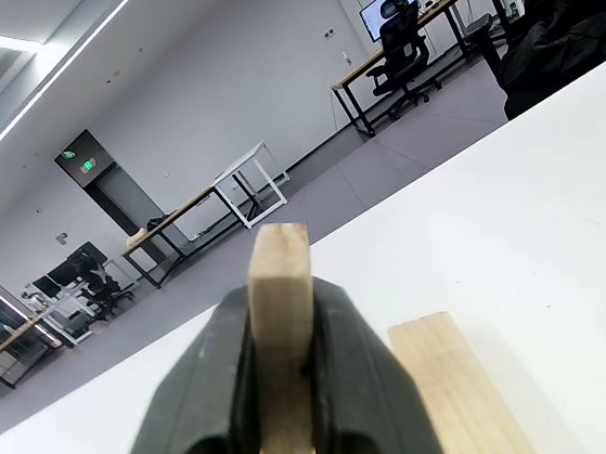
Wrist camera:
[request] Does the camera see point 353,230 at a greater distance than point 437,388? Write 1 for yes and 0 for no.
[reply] 1
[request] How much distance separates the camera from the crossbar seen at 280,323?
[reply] 0.067m.
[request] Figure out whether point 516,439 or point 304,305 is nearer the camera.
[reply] Point 304,305.
